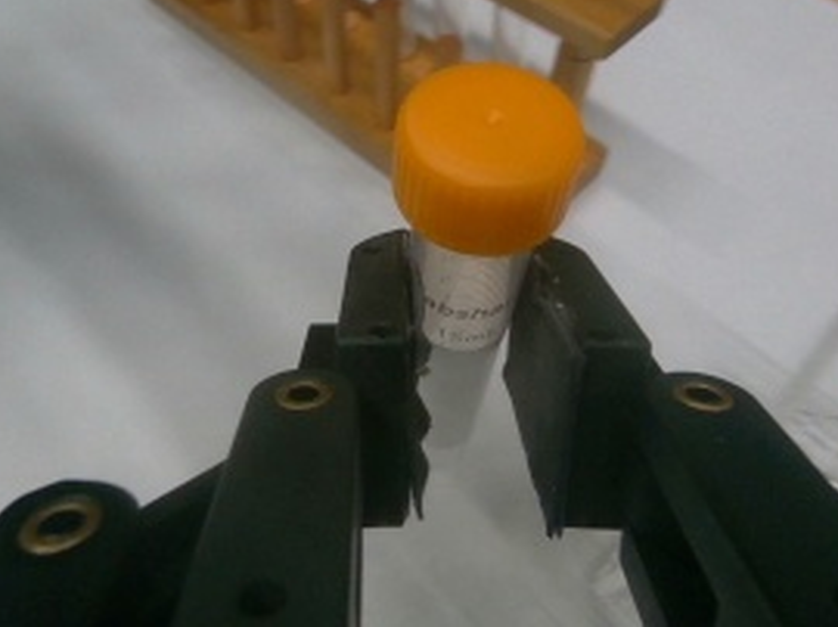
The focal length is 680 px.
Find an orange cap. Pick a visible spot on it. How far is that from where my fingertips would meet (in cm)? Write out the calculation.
Where the fingertips would meet: at (449, 292), depth: about 11.2 cm
Orange cap: at (491, 131), depth: about 6.9 cm
Forward = object depth - fingertip depth = 6.9 - 11.2 = -4.3 cm
Right of the fingertips: about 0.1 cm
Down from the fingertips: about -1.9 cm
Straight-line distance = sqrt(forward^2 + right^2 + down^2) = sqrt((-4.3)^2 + 0.1^2 + (-1.9)^2) = 4.7 cm
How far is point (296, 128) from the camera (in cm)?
29.8
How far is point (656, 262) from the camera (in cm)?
26.1
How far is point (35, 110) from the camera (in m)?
0.301
